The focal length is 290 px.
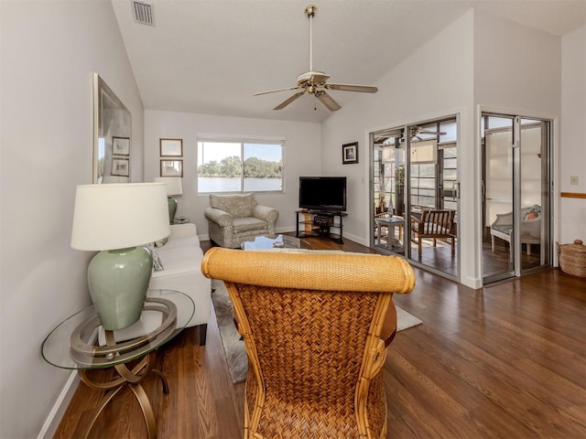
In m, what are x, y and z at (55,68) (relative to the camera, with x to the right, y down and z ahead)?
(-1.24, -0.79, 1.50)

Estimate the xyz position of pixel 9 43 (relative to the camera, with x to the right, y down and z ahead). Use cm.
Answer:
(-110, -68, 112)

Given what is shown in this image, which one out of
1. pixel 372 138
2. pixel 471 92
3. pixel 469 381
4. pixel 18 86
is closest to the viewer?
pixel 18 86

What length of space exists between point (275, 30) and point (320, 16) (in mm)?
529

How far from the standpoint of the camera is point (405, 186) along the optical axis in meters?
3.95

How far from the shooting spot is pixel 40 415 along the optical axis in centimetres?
128

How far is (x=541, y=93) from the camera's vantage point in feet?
10.9

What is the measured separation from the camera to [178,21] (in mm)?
2967

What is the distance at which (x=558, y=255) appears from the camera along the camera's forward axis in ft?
11.6

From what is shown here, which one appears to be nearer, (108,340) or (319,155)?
(108,340)

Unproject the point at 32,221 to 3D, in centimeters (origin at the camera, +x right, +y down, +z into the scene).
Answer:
(-113, 1, 125)

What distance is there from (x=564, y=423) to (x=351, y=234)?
13.5 ft

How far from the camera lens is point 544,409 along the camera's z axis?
1474mm

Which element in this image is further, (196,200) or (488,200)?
(196,200)

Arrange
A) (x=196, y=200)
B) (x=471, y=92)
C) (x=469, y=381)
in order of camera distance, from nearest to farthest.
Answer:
(x=469, y=381)
(x=471, y=92)
(x=196, y=200)

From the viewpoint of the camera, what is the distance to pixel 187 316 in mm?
1532

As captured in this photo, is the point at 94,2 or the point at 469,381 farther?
the point at 94,2

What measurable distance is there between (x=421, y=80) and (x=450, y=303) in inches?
104

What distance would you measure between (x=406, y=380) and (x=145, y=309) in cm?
154

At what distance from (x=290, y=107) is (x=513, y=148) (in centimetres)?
352

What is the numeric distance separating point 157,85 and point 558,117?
5232mm

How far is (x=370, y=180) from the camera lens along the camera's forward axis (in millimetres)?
4742

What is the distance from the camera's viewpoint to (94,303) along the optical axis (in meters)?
1.38
